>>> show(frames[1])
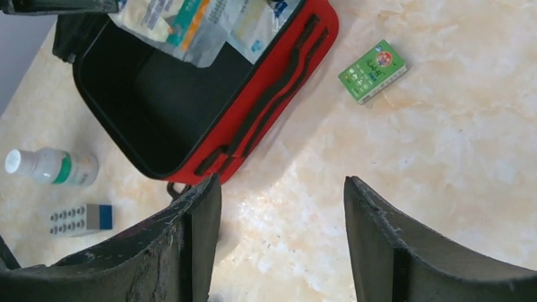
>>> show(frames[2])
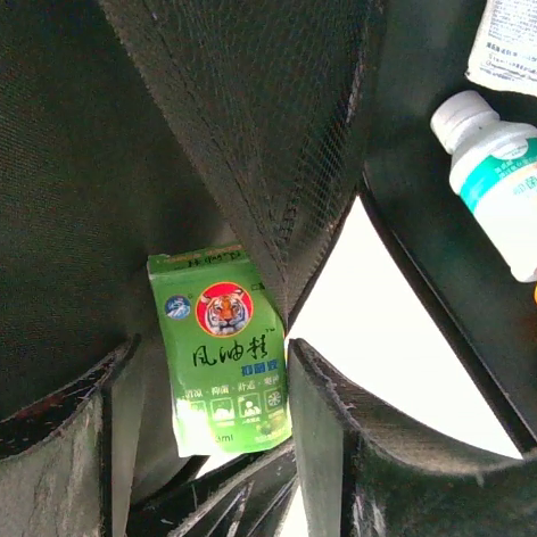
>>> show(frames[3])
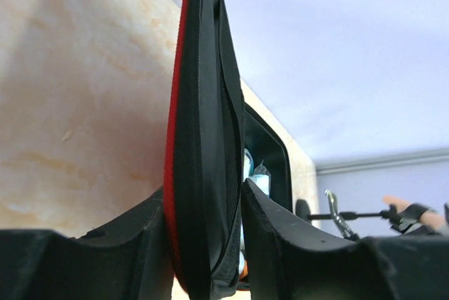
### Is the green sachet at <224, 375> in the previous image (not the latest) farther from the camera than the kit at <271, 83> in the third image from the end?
Nope.

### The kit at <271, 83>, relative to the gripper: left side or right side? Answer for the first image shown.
left

